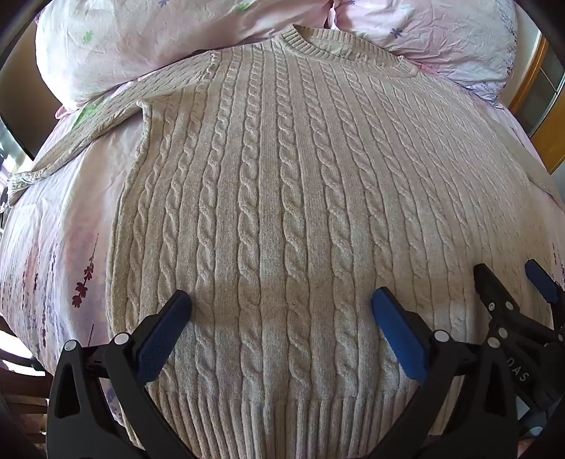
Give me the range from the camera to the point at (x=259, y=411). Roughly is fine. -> 0.08 m.
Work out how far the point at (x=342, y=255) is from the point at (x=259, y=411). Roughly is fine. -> 0.10 m.
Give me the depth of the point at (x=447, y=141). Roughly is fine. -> 0.16 m.
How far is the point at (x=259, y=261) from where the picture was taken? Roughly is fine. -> 0.12 m.
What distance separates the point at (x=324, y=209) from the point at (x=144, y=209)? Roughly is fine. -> 0.12 m.
